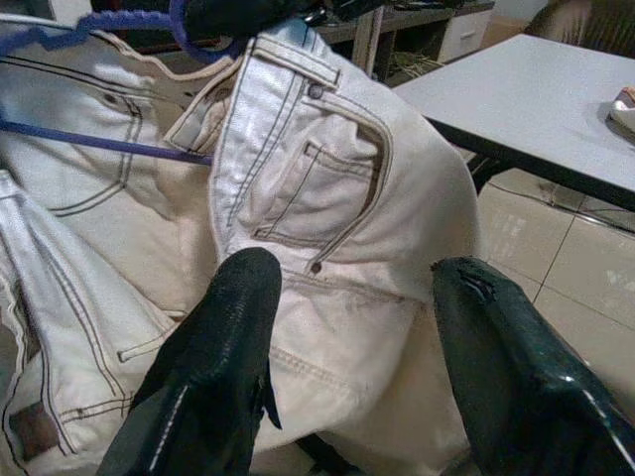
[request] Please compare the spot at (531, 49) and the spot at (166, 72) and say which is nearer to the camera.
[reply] The spot at (166, 72).
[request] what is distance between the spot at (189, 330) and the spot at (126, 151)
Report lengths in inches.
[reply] 9.1 inches.
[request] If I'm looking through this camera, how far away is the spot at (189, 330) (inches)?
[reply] 2.7 inches.
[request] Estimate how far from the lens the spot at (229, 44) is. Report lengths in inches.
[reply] 8.4 inches.
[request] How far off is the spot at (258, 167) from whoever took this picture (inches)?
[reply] 9.0 inches.
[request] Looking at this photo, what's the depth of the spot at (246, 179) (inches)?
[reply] 9.0 inches.
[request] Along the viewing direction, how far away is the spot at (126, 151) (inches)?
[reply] 10.3 inches.
